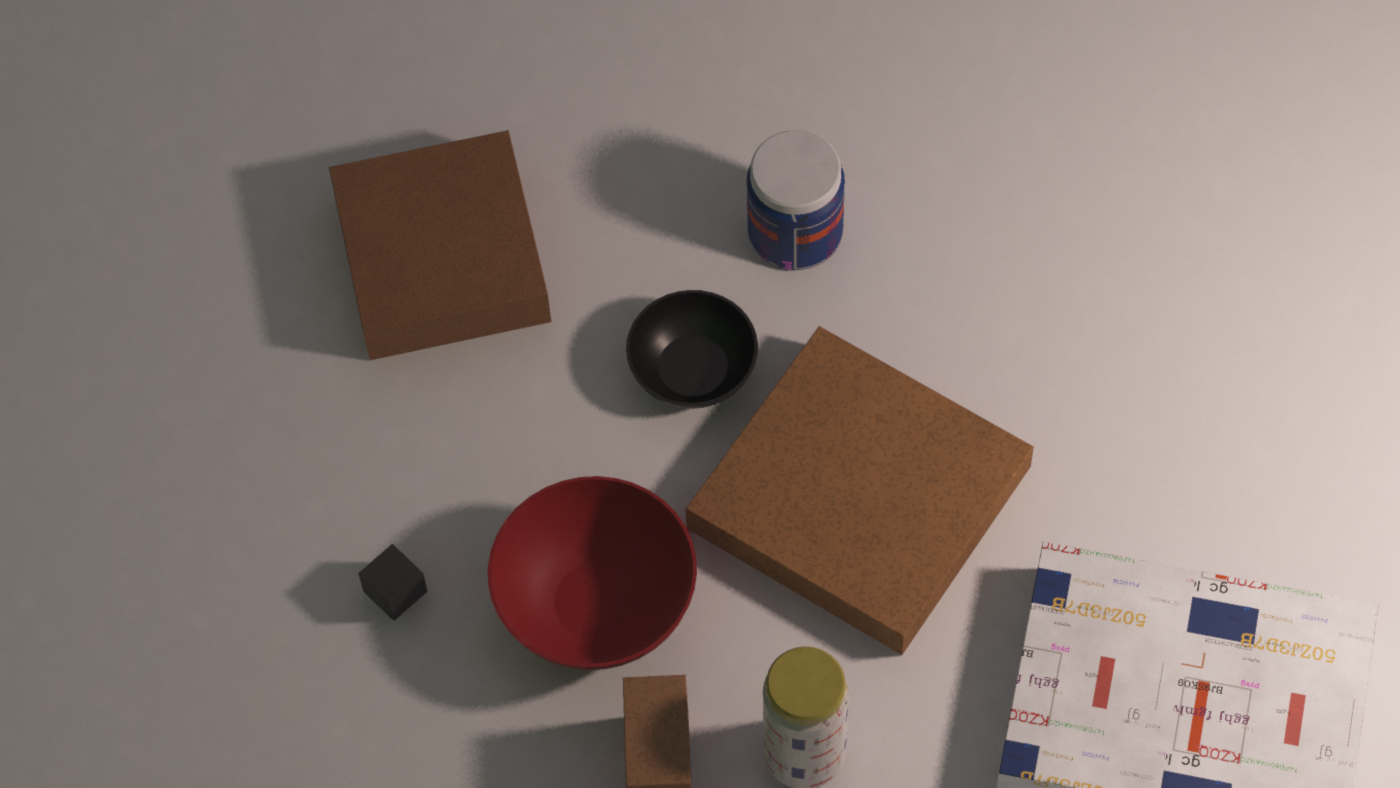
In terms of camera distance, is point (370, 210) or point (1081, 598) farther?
point (370, 210)

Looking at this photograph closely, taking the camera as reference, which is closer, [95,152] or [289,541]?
[289,541]

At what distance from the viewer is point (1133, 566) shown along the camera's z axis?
269.5 cm

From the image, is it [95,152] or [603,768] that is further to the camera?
[95,152]

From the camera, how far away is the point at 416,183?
2.882m

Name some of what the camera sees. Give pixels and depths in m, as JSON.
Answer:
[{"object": "box", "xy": [859, 489], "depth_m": 2.749}, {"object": "jar", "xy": [795, 200], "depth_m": 2.799}]

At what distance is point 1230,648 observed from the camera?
2.660 metres

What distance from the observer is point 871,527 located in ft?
8.966

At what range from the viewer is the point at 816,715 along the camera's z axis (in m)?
2.539

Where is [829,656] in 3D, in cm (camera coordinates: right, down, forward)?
(10.0, 20.2, 256.1)

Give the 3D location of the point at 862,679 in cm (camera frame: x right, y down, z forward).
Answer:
(13.3, 23.3, 271.3)

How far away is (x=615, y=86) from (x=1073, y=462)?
1.789 ft

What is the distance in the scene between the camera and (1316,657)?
2655mm

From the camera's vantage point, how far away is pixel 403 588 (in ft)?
8.919

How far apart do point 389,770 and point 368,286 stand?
0.424 meters

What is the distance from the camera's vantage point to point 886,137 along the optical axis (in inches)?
116.24

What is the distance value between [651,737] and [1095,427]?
0.491m

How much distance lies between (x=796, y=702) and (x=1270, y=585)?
1.376 feet
